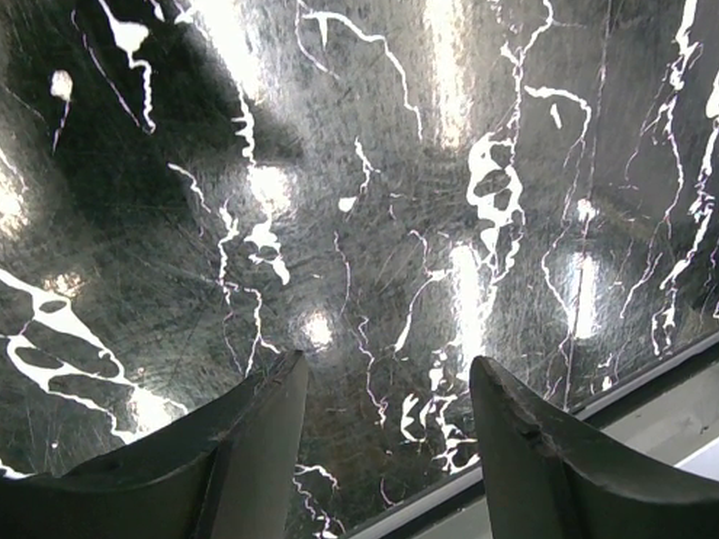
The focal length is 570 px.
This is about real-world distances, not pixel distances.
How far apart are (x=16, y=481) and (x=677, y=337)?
39.4cm

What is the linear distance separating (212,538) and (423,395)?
0.675ft

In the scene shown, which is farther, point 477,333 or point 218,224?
point 477,333

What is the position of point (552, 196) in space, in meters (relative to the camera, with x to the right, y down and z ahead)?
(0.083, -0.031, 0.240)

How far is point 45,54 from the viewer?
0.142 m

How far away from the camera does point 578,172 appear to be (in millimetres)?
239

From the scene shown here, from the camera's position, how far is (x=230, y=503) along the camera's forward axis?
0.275 feet

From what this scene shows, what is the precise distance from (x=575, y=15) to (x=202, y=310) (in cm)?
16.7

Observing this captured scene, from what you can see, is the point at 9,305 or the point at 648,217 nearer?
the point at 9,305

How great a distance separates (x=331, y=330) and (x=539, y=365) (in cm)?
13.7

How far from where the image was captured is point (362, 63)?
176mm

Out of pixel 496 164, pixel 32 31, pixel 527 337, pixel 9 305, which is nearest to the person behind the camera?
pixel 32 31

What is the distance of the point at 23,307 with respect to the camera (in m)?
0.172

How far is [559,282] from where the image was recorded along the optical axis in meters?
0.273

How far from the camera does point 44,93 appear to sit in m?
0.146

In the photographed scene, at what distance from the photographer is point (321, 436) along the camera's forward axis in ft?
0.845

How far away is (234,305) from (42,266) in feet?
0.196

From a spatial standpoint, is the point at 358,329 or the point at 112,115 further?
the point at 358,329

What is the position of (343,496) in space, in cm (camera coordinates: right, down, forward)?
(-0.8, 11.7, 28.9)

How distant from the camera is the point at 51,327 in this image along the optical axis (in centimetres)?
17.8

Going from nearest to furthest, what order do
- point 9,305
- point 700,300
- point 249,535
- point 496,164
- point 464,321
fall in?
1. point 249,535
2. point 9,305
3. point 496,164
4. point 464,321
5. point 700,300

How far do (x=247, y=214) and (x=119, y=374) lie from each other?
7.1 centimetres

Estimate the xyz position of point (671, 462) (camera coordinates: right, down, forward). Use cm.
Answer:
(26.7, 16.5, 46.0)
